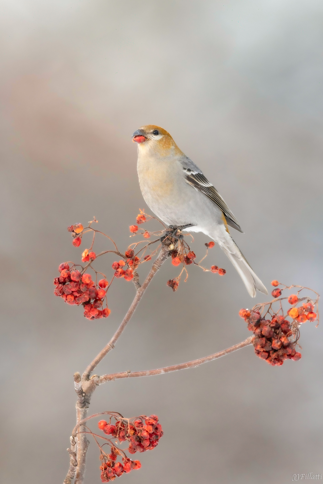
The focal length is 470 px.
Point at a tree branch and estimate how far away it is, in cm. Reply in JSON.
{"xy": [175, 367], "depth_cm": 41.6}
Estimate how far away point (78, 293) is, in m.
0.401
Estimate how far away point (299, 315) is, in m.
0.372
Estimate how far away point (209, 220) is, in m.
0.615
